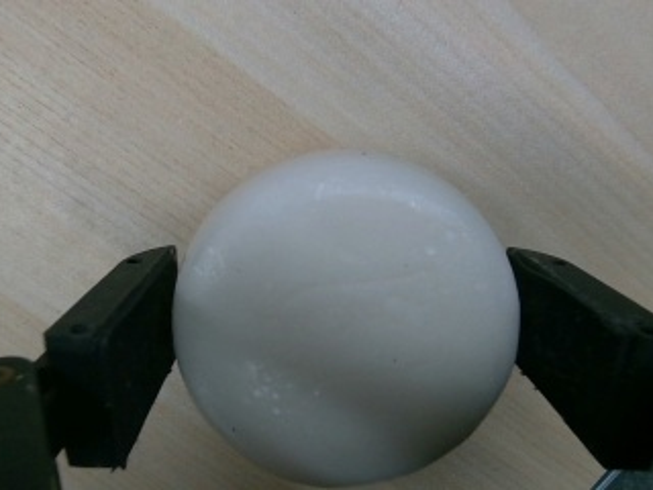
I'm checking: point column 521, row 154 further than 50 mm from the camera?
(A) Yes
(B) No
=> (A)
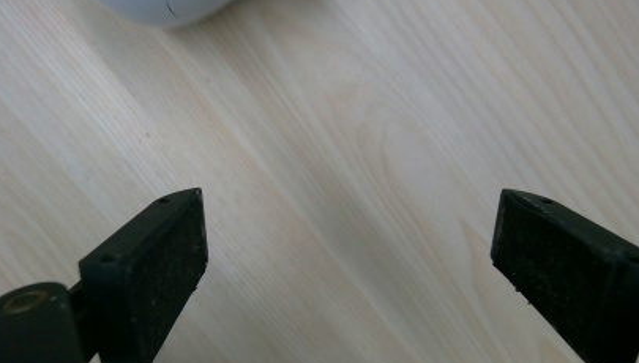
I'm checking: point column 494, row 270 further than 89 mm from the camera?
(A) No
(B) Yes
=> (B)
